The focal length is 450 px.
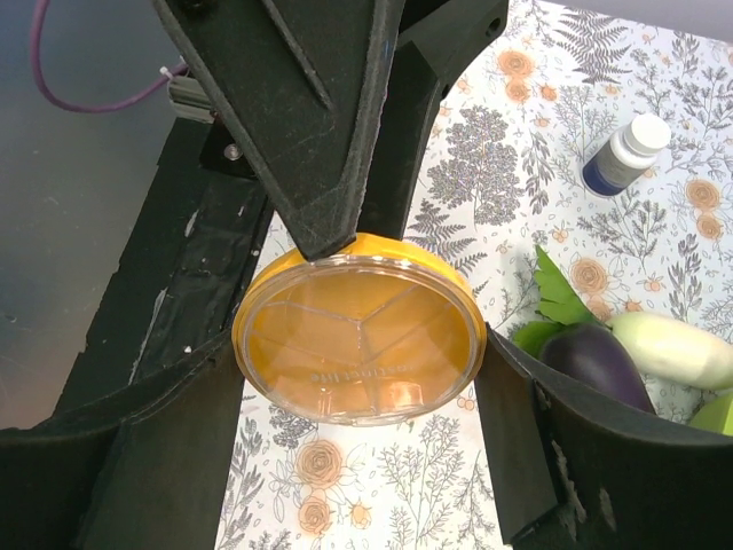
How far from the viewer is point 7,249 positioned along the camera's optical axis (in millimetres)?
441

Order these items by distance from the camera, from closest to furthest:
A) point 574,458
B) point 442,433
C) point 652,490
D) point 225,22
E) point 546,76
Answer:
point 652,490, point 574,458, point 225,22, point 442,433, point 546,76

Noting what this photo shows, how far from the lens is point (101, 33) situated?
528mm

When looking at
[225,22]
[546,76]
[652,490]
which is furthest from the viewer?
[546,76]

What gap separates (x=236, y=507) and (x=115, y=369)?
6.52 inches

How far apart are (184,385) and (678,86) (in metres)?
0.682

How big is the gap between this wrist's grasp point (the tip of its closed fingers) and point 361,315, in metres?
0.019

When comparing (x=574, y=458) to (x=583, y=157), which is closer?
(x=574, y=458)

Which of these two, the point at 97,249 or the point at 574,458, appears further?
the point at 97,249

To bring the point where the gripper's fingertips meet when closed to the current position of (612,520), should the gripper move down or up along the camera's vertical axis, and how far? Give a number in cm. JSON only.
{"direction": "down", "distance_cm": 1.7}

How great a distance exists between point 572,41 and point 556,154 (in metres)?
0.176

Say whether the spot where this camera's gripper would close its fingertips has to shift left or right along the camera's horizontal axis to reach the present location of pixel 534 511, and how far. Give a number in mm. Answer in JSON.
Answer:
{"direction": "right", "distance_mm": 37}

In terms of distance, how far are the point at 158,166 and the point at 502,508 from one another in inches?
18.84

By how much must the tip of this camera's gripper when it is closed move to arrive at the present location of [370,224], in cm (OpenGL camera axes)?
(0.3, 3.8, -0.5)

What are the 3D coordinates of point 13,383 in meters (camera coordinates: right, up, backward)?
(-0.319, -0.093, -0.401)

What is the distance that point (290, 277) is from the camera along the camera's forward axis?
0.384 ft

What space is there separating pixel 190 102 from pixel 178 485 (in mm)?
493

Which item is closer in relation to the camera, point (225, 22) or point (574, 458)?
point (574, 458)

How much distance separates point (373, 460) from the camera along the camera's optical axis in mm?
397

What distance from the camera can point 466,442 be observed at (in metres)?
0.406

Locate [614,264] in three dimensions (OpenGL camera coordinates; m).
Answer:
(0.262, 0.017, -0.472)

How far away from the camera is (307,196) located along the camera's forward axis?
0.350ft

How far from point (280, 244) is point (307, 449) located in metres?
0.198

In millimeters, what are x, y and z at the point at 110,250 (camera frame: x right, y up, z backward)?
(-256, 30, -446)

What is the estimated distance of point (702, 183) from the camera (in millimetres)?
511

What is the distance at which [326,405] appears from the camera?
0.148 meters

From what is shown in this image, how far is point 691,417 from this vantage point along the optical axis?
0.424 metres
